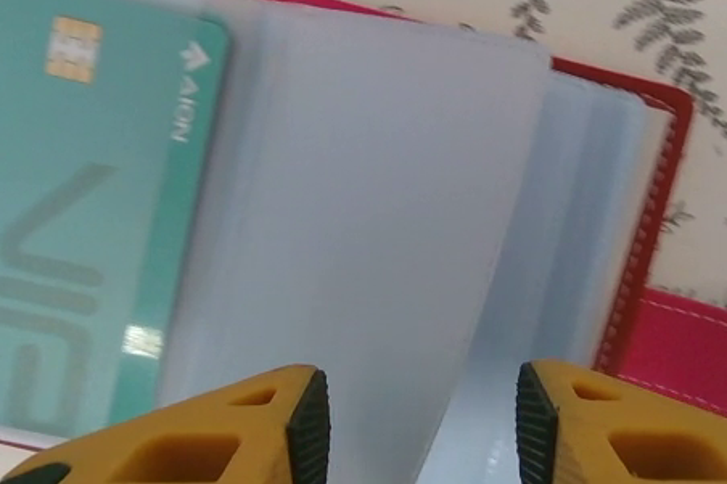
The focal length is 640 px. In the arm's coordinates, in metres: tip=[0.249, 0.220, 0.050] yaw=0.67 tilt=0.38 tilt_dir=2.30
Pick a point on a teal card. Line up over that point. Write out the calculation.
Teal card: pixel (57, 214)
Spot straight below the gripper: (425, 369)
Gap right in the image ~ -0.070 m
Gap up in the image ~ 0.022 m
Image right, in the arm's axes = (cos(yaw), sin(yaw)) = (cos(0.67), sin(0.67)) = (0.784, 0.621)
Image up, in the arm's axes = (-sin(yaw), cos(yaw)) = (-0.621, 0.784)
Move = gap right * image right + gap up * image up = -0.070 * (0.784, 0.621) + 0.022 * (-0.621, 0.784) = (-0.069, -0.026) m
Goal = tip + move = (0.249, 0.220) + (-0.069, -0.026) = (0.180, 0.194) m
Length of the move = sqrt((-0.069)**2 + (-0.026)**2) = 0.074 m
Lined up before moving (within 0.02 m)? 0.074 >= 0.02, so no
